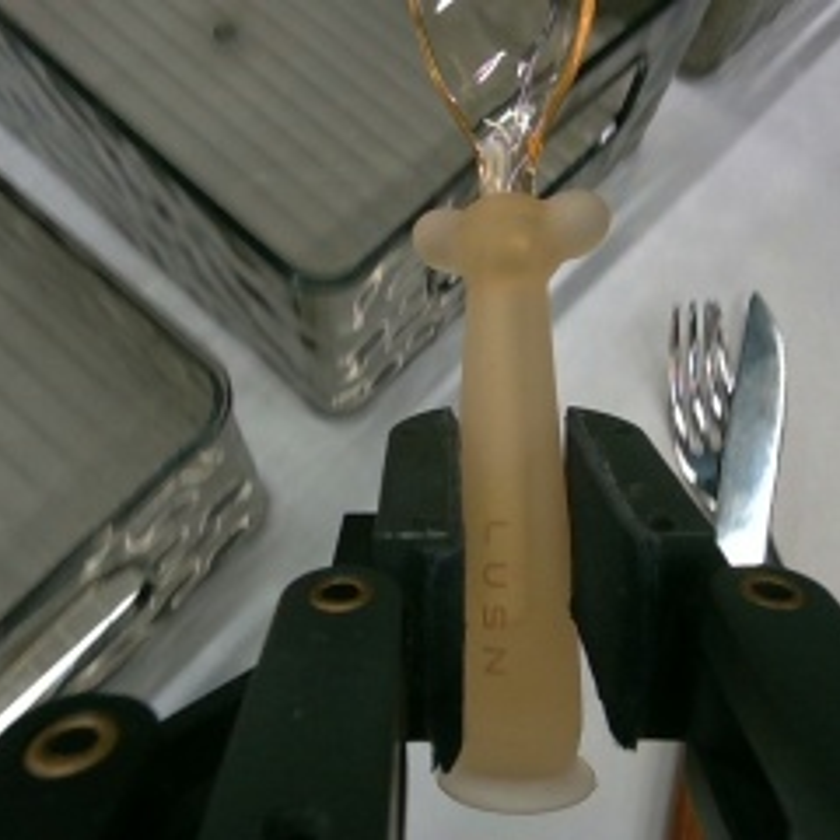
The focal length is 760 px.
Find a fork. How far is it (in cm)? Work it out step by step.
Position in the image: (701, 379)
Edges: (670, 409), (729, 409)
Size in the image = 729 - 670 = 59 px
Real size ≈ 1.8 cm
Distance = focal length · real size / size in the image = 760 · 1.8 / 59 = 23.2 cm
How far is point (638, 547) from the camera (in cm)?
7.1
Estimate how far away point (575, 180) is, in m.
0.224
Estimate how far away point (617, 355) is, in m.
0.231
